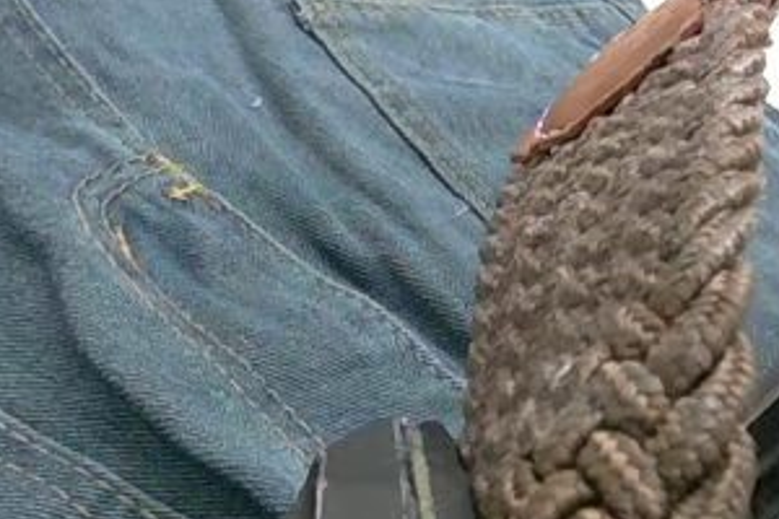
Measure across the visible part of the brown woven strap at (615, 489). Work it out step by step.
Real size ≈ 1.8 cm
Edges: (472, 476), (747, 501)
Apparent size = √((747 − 472)² + (501 − 476)²) = 276 px
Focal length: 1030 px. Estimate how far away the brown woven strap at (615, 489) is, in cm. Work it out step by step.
Depth = focal length × real size ÷ apparent size = 1030 × 1.8 ÷ 276 = 6.7 cm
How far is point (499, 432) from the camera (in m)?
0.072
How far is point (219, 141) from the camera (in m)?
0.275
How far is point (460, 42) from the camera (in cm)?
36.5
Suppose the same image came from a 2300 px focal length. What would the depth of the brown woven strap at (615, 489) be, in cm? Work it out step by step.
Depth = focal length × real size ÷ apparent size = 2300 × 1.8 ÷ 276 = 15.0 cm
